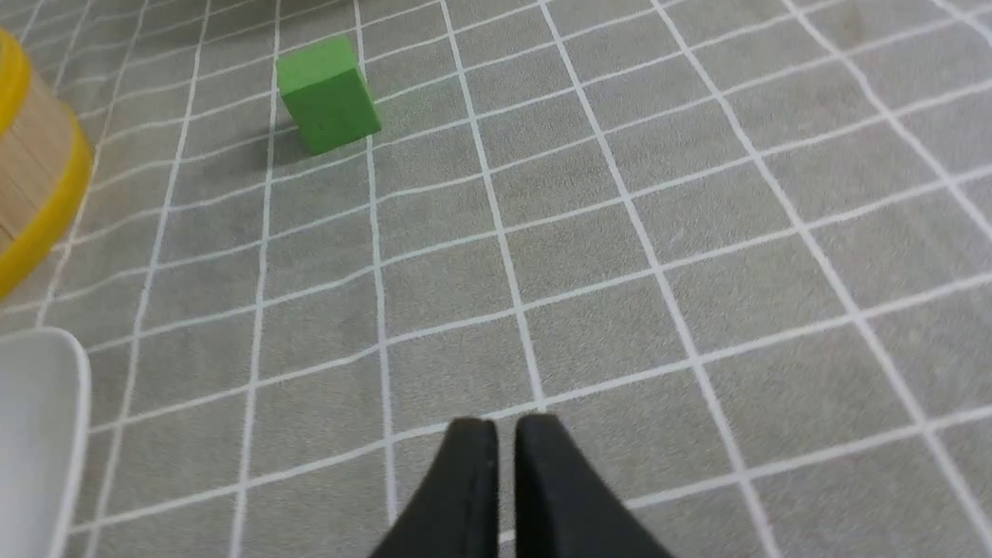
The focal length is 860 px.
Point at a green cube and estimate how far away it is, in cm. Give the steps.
Location: (323, 92)
Endpoints: (307, 47), (343, 144)
Size in the image = √((343 − 307)² + (144 − 47)²) = 103 px
Real size ≈ 4.8 cm
Depth = focal length × real size ÷ size in the image = 860 × 4.8 ÷ 103 = 40.1 cm
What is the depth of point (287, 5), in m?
0.537
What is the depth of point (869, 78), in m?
0.335
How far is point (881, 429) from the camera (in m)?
0.236
